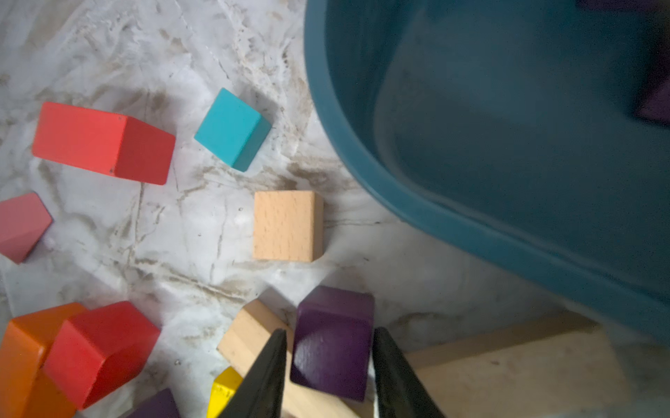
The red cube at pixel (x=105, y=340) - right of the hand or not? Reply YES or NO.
NO
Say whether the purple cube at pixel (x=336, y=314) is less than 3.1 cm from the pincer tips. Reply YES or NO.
YES
